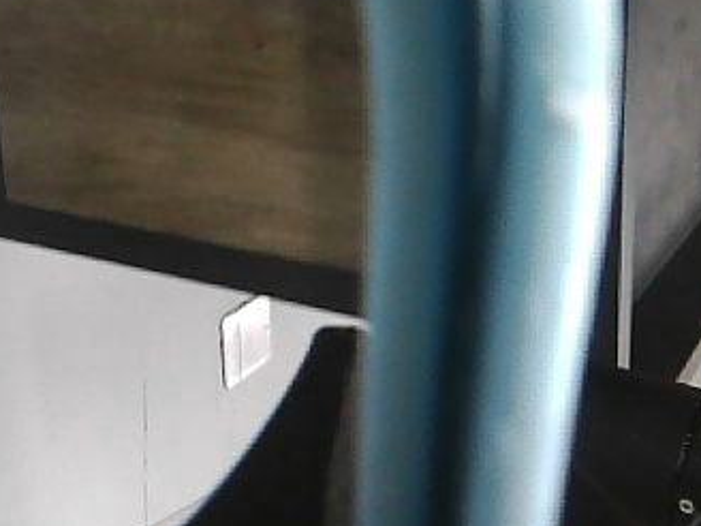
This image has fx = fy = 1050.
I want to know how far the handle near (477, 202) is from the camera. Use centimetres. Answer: It's roughly 8.8 centimetres from the lens.
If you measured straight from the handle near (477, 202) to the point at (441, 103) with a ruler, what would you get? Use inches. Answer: It comes to 0.4 inches.
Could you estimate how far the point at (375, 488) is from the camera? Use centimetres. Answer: It's about 8.5 centimetres away.
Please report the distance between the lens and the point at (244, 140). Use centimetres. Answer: 81.2 centimetres or so.
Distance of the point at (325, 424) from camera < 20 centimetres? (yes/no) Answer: yes
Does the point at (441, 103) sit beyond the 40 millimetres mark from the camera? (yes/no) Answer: yes
